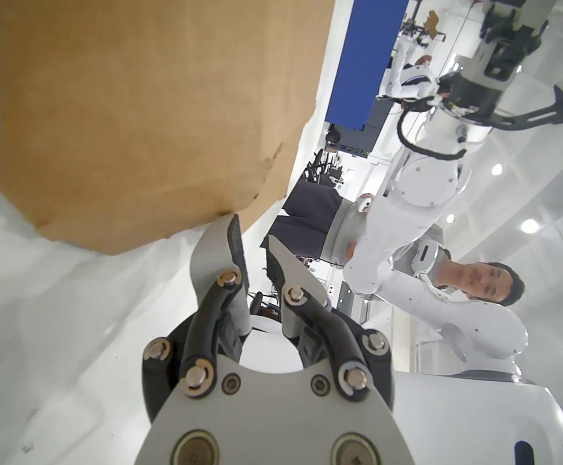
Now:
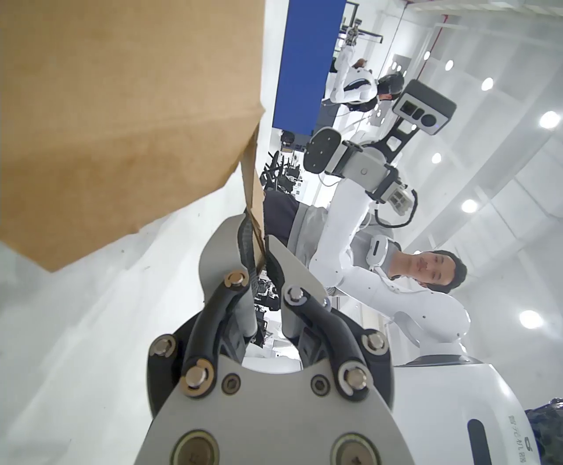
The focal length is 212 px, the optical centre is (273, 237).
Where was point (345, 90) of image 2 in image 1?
[402, 85]
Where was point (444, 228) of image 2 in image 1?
[499, 248]
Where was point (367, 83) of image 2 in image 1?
[427, 80]
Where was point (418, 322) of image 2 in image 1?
[468, 335]
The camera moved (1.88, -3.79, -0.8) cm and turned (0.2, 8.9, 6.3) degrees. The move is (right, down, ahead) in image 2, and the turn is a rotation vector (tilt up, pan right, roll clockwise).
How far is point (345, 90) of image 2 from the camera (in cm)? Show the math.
In image 1: (402, 85)
Lens distortion: too large to triangulate
Depth by eye ≈ 188.0 cm
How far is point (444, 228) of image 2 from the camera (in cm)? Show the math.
In image 1: (499, 248)
Lens distortion: too large to triangulate
Depth by eye ≈ 510.8 cm
